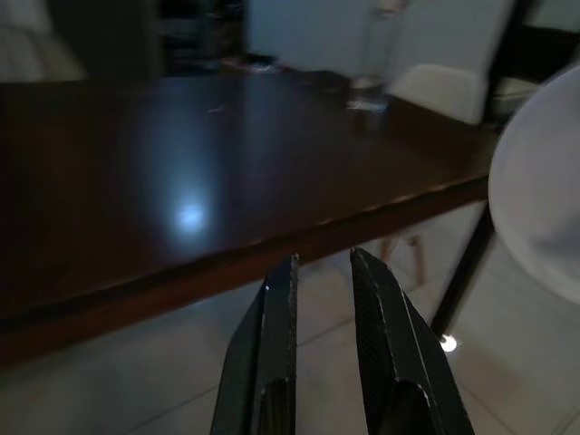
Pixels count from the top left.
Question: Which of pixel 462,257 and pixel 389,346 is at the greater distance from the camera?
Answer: pixel 462,257

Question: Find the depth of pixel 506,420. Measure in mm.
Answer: 886 mm

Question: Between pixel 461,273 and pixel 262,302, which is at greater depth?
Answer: pixel 461,273

